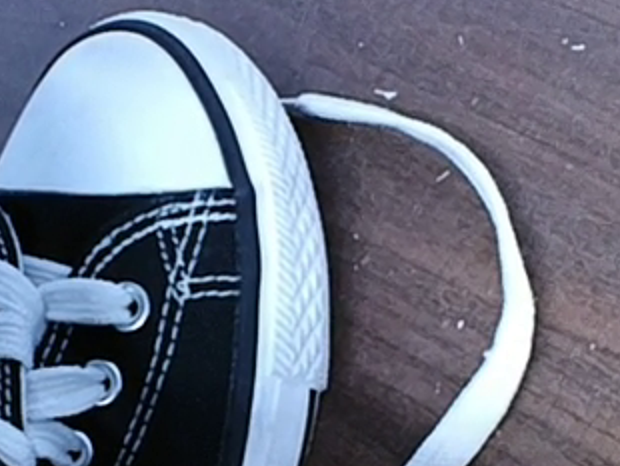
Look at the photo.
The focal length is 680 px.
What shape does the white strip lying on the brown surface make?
It makes a curved arc that bows out to the right.
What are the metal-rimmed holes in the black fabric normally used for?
Threading laces through
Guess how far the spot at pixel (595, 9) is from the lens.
around 5.9 inches
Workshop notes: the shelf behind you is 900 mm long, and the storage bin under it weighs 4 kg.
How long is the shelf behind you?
900 mm
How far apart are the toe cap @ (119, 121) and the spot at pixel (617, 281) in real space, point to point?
around 4.2 inches
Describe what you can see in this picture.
A black canvas sneaker with white trim and white laces rests on a dark brown wood-grain surface scattered with small pale specks, with a lace end trailing out beside it.
